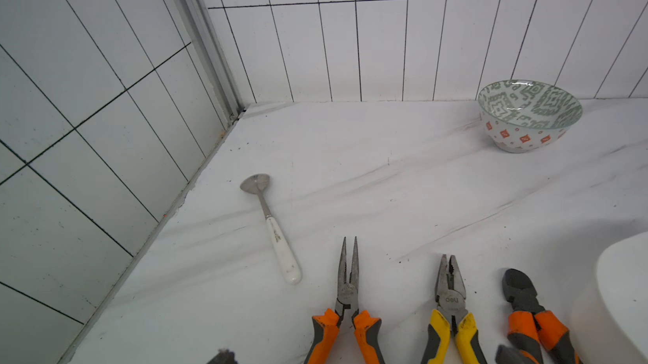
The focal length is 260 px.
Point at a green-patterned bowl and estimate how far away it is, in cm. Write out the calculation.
Pixel: (530, 110)
Endpoints: (484, 125), (573, 97)
Span in pixels = sqrt((573 - 484)**2 + (125 - 97)**2) = 93 px
True span ~ 12.0 cm
Distance from the camera = focal length * true span / span in pixels = 260 * 12.0 / 93 = 33.5 cm
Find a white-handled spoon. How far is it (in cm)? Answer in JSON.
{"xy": [253, 185], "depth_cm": 33.4}
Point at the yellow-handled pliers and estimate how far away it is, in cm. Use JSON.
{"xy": [452, 321], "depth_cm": 21.0}
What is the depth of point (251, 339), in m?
0.22
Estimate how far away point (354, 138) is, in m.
0.40
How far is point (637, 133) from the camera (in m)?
0.37
